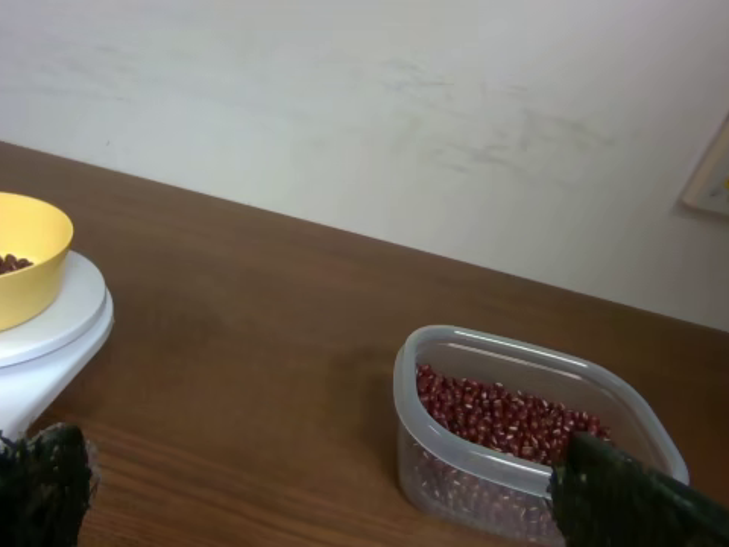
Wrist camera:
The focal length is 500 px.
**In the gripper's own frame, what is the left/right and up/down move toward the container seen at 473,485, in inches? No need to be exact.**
Right: 3 inches, down: 6 inches

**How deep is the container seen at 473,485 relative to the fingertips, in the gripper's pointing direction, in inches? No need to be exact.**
Around 5 inches

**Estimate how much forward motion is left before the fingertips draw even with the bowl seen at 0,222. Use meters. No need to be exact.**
Around 0.25 meters

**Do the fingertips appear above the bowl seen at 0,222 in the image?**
No

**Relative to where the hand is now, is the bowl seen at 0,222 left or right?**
Left

